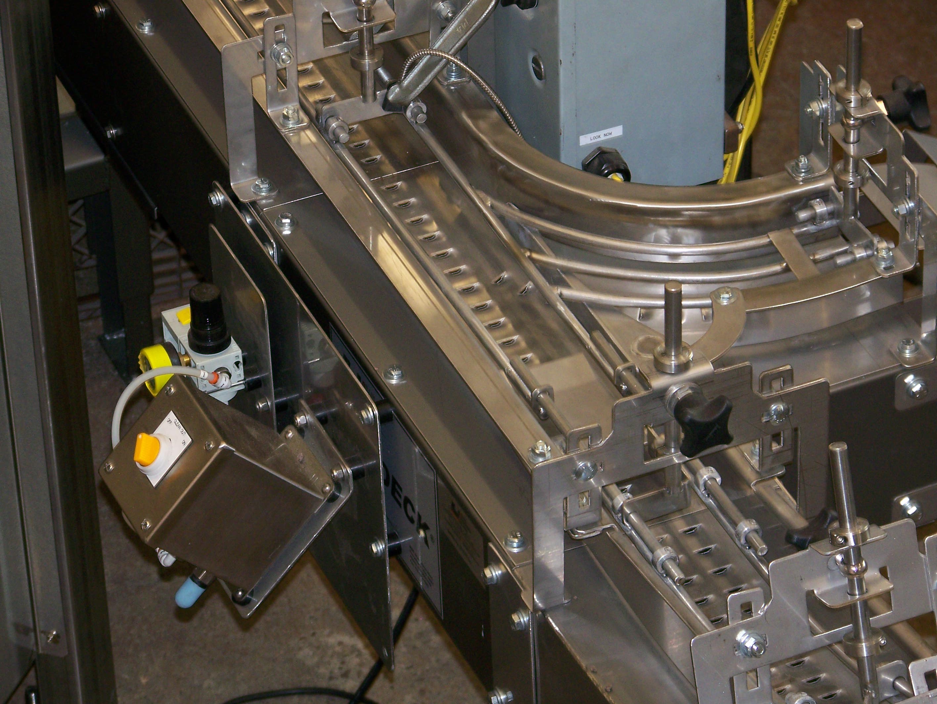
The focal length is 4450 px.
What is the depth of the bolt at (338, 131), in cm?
376.5
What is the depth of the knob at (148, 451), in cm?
350.3
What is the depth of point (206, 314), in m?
3.761
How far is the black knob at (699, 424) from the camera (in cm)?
324.6
